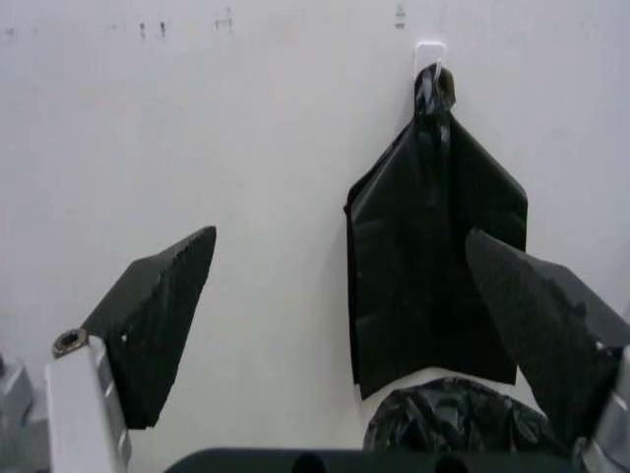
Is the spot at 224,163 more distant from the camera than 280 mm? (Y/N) Y.
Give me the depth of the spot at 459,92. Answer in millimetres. 543
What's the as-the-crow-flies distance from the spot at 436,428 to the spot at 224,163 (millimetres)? 440
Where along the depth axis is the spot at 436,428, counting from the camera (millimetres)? 432
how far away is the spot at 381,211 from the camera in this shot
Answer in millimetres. 526
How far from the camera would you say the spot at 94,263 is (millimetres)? 544
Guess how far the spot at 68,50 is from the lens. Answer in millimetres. 492
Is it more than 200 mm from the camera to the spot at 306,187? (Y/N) Y.
